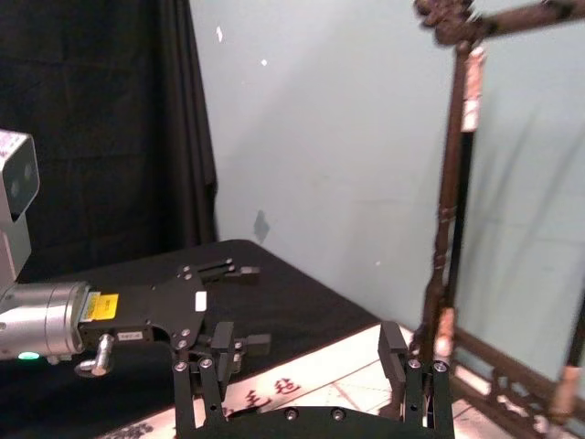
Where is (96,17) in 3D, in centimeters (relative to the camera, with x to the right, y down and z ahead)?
(-41.9, -43.6, 77.0)

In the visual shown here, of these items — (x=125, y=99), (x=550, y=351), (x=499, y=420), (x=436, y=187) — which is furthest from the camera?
(x=125, y=99)

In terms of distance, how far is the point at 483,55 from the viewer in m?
0.230

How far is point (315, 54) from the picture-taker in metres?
0.552

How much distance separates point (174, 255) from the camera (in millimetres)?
779

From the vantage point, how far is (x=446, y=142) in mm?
279

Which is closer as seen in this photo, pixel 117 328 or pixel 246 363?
pixel 117 328

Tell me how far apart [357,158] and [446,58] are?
17.5 centimetres

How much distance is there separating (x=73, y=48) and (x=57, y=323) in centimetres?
71.0

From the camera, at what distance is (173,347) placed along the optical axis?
27.9cm

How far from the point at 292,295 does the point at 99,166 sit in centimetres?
56.4

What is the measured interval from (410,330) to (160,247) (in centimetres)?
71.5

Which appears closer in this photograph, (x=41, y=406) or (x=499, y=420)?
(x=499, y=420)

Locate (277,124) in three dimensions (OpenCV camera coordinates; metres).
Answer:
(-0.024, -0.179, 0.679)

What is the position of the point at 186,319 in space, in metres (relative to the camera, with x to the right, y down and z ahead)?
(-0.086, 0.082, 0.295)

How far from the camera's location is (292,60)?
603mm

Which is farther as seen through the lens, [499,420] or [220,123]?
[220,123]

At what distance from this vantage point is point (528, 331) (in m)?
0.355

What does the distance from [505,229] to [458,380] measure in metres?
0.155

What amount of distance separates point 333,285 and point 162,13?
0.752 m

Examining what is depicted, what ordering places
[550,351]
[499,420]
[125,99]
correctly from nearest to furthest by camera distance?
[499,420] → [550,351] → [125,99]

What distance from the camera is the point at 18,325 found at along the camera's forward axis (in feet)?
0.881

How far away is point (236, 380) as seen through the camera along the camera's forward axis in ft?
1.325
